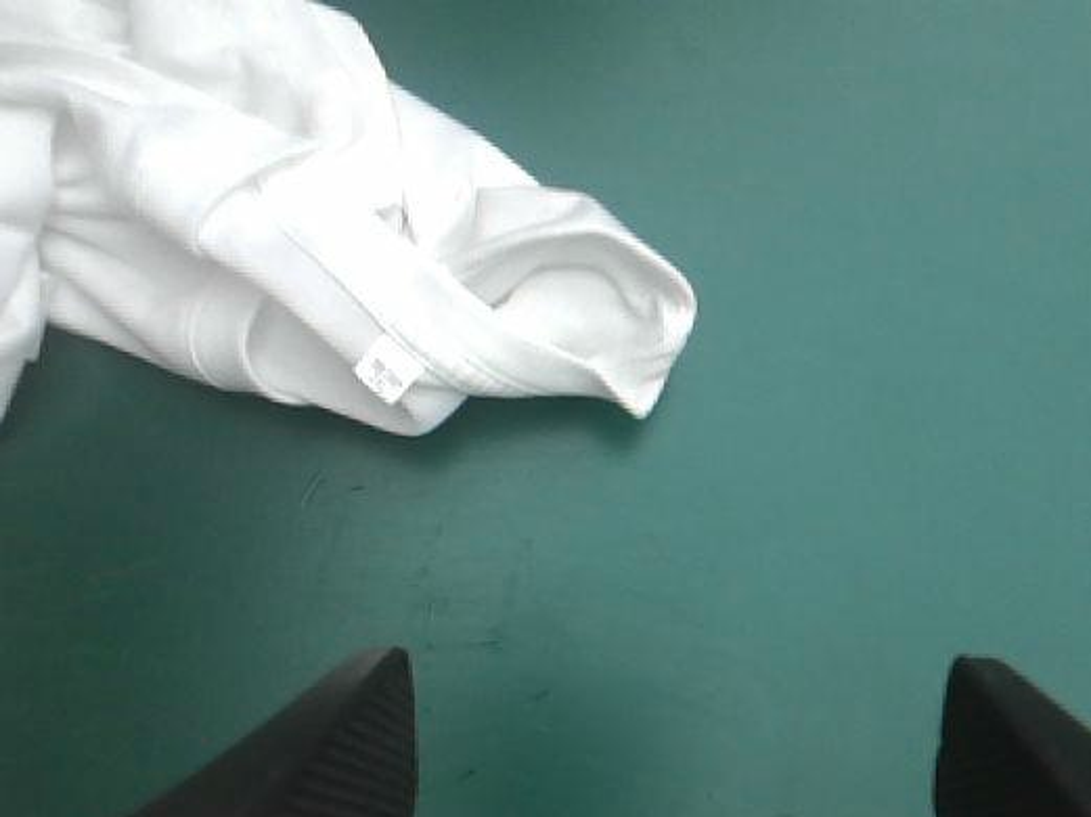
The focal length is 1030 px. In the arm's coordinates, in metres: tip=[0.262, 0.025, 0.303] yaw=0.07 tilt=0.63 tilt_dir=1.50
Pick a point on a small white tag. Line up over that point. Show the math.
Small white tag: pixel (388, 367)
Where the gripper would land: (597, 725)
Offset right in the picture ≈ -0.069 m
Offset up in the picture ≈ 0.103 m
Picture right, in the arm's axes = (cos(yaw), sin(yaw)) = (cos(0.07), sin(0.07)) = (0.998, 0.070)
Picture up, in the arm's axes = (-sin(yaw), cos(yaw)) = (-0.070, 0.998)
Move = offset right · picture right + offset up · picture up = -0.069 · (0.998, 0.070) + 0.103 · (-0.070, 0.998) = (-0.076, 0.098) m
Target = tip + move = (0.262, 0.025) + (-0.076, 0.098) = (0.186, 0.123) m
Distance to move = √((-0.076)² + 0.098²) = 0.124 m
Already lined up (within 0.02 m)? 0.124 ≥ 0.02, so no
